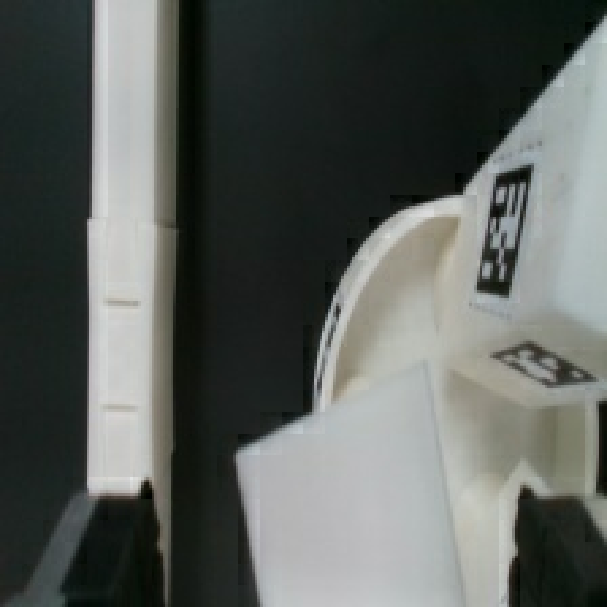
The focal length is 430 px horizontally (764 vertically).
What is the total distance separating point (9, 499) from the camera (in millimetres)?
172

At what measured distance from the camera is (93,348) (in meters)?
0.144

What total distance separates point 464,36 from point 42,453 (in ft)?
0.648

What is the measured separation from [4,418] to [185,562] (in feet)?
0.260

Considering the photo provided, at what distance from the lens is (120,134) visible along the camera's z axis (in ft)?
0.469

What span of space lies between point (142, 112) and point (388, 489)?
0.112 meters

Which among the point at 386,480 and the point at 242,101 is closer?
the point at 386,480

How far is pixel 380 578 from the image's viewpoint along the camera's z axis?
75 millimetres

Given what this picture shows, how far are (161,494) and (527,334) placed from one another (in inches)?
5.00

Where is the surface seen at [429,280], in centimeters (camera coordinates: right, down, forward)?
(4.8, -0.4, 17.0)

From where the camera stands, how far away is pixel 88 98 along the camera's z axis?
0.171 m

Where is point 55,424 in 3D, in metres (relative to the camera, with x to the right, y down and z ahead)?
(-0.102, 0.028, 0.173)

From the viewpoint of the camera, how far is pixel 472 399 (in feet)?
0.574

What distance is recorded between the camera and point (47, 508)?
0.173 m

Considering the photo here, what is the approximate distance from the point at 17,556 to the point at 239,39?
14.8 cm

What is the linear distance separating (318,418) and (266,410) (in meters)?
0.105

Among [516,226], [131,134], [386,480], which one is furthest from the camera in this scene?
[131,134]

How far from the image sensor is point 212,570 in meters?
0.180

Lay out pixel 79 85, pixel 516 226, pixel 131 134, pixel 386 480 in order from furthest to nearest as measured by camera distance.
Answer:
1. pixel 79 85
2. pixel 131 134
3. pixel 516 226
4. pixel 386 480

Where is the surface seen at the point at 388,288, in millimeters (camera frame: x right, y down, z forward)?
(32, -2, 170)

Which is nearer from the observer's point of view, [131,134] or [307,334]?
[131,134]

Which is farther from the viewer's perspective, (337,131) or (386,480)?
(337,131)

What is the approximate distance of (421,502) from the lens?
75 millimetres
